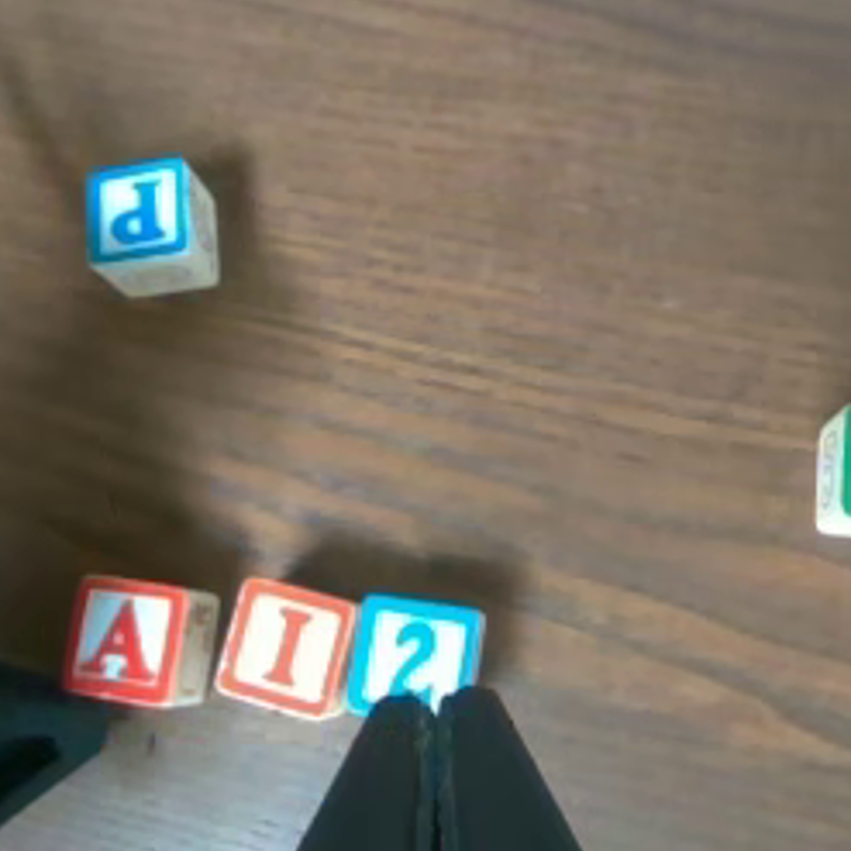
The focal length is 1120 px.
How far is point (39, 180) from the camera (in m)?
0.361
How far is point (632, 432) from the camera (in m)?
0.316
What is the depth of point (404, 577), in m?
0.314
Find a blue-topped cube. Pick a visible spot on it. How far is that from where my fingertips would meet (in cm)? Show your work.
Where the fingertips would meet: at (418, 777), depth ≈ 9.5 cm
Blue-topped cube: at (418, 635), depth ≈ 28.0 cm
Forward = object depth − fingertip depth = 28.0 − 9.5 = 18.5 cm
Right of the fingertips ≈ 0.0 cm
Down from the fingertips ≈ 3.2 cm
Straight-line distance = √(forward² + right² + down²) = √(18.5² + 0.0² + 3.2²) = 18.8 cm
